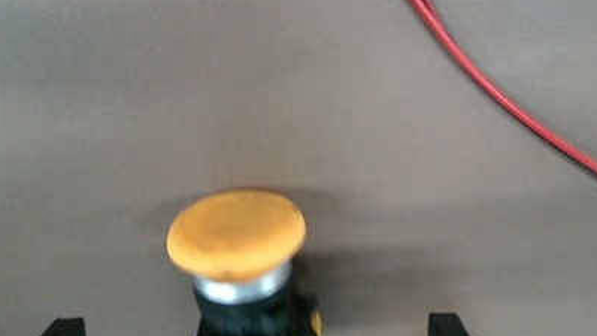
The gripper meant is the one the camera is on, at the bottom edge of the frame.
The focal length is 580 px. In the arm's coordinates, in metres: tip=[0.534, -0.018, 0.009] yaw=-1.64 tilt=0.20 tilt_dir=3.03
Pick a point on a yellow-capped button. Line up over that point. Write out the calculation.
Yellow-capped button: pixel (235, 236)
Where the gripper would land: (261, 326)
Error right in the picture ≈ -0.007 m
Error up in the picture ≈ 0.027 m
Picture right, in the arm's axes = (cos(yaw), sin(yaw)) = (cos(-1.64), sin(-1.64)) = (-0.069, -0.998)
Picture up, in the arm's axes = (-sin(yaw), cos(yaw)) = (0.998, -0.069)
Move = error right × picture right + error up × picture up = -0.007 × (-0.069, -0.998) + 0.027 × (0.998, -0.069) = (0.027, 0.005) m
Goal = tip + move = (0.534, -0.018) + (0.027, 0.005) = (0.561, -0.013) m
Length of the move = √(0.027² + 0.005²) = 0.027 m
Lined up before moving (within 0.02 m)? 0.027 ≥ 0.02, so no
